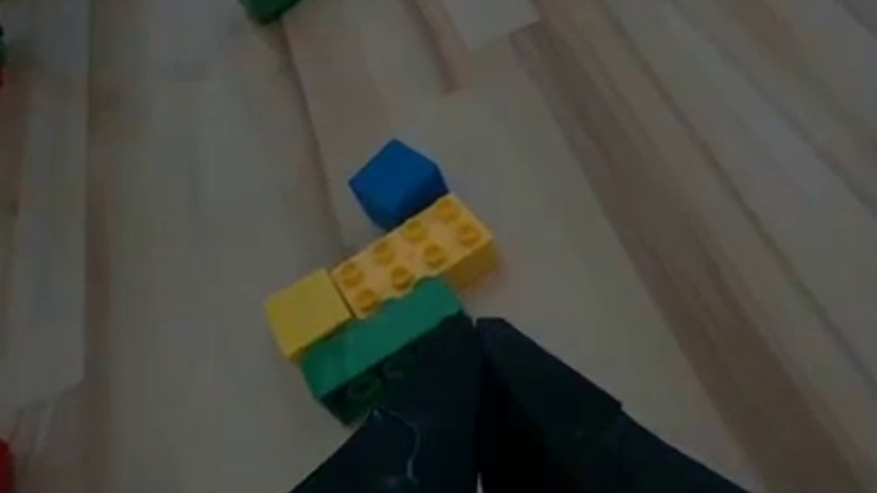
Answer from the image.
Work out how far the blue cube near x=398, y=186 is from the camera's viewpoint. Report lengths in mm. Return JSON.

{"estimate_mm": 311}

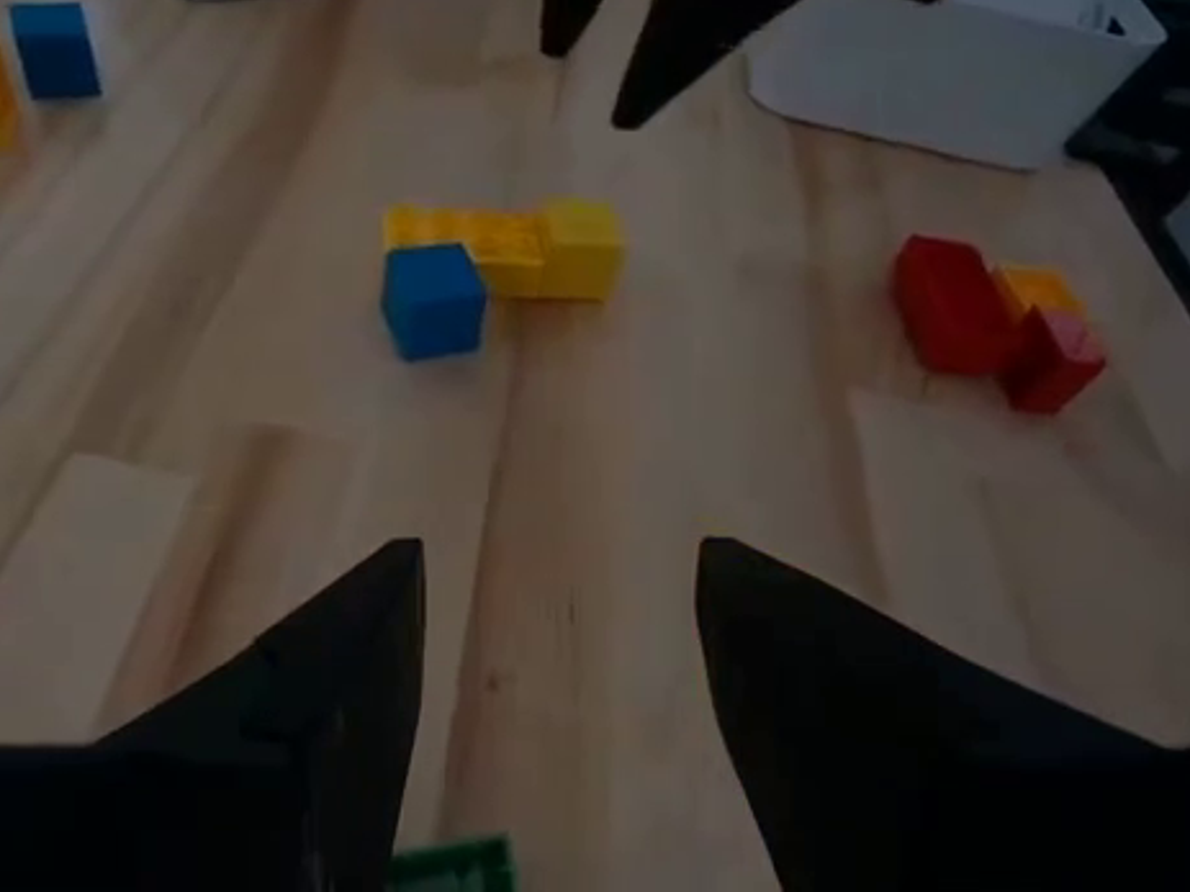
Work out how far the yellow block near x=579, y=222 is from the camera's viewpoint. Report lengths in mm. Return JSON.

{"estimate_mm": 333}

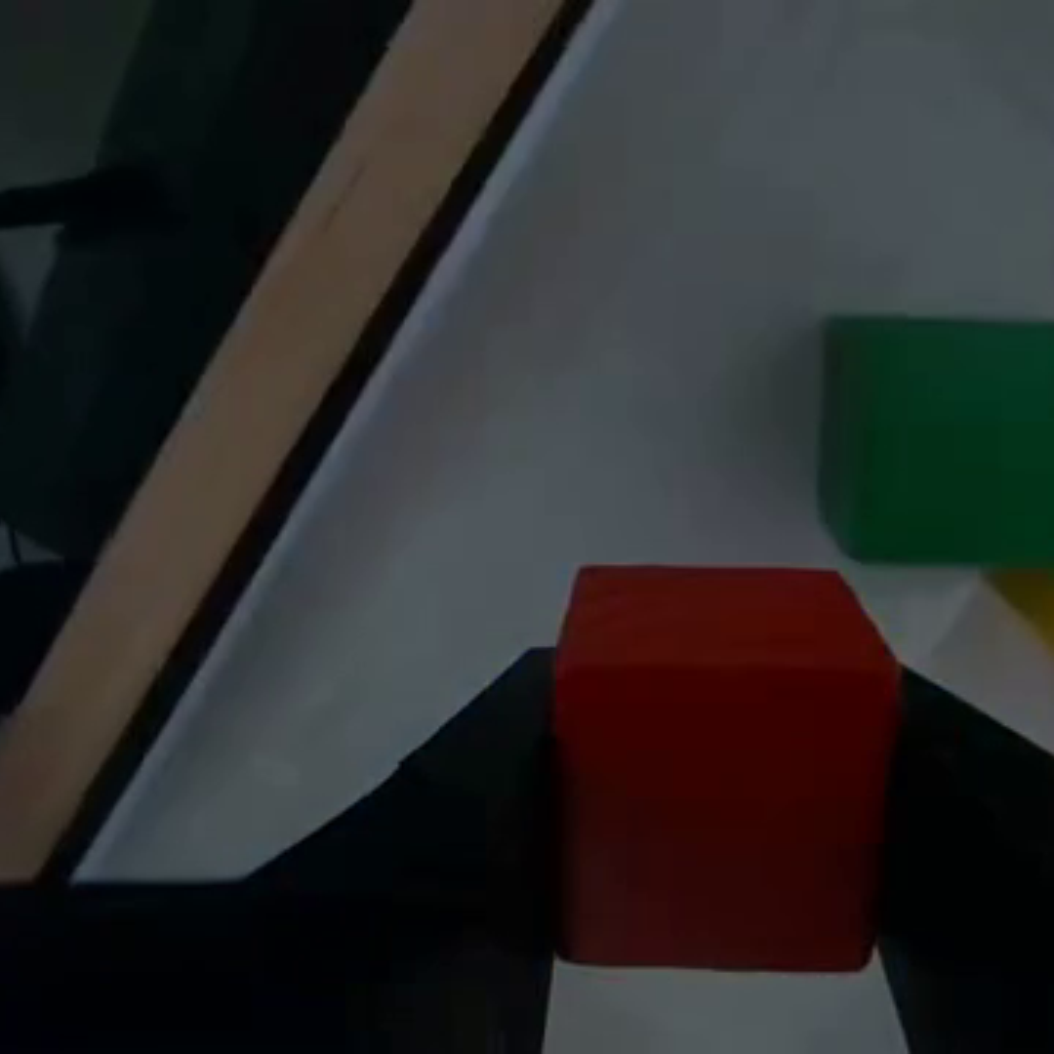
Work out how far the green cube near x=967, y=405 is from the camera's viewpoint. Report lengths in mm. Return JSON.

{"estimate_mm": 105}

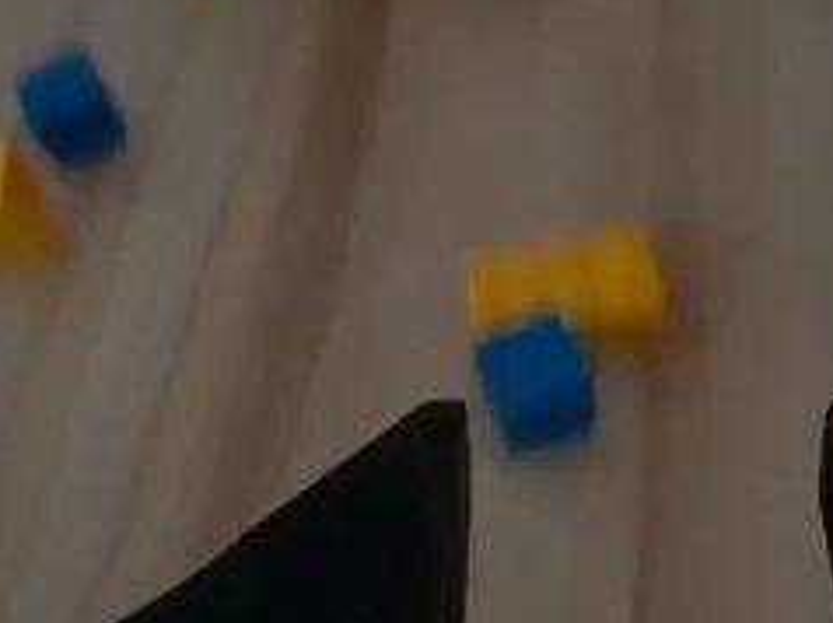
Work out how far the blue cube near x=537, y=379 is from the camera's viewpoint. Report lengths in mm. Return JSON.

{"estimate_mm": 345}

